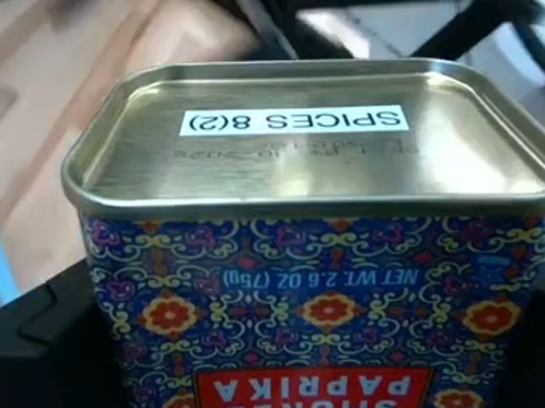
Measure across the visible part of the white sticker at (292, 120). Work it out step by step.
Actual span ≈ 3.4 cm
Endpoints: (182, 123), (403, 118)
Span in the image = √((403 - 182)² + (123 - 118)²) = 221 px
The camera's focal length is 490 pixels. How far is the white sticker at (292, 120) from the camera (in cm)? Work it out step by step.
Depth = focal length × actual span / span in the image = 490 × 3.4 / 221 = 7.5 cm
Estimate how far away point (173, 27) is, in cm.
53.8
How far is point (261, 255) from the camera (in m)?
0.061
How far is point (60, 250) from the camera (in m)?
0.337
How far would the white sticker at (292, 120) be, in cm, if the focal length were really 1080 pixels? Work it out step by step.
Depth = focal length × actual span / span in the image = 1080 × 3.4 / 221 = 16.6 cm
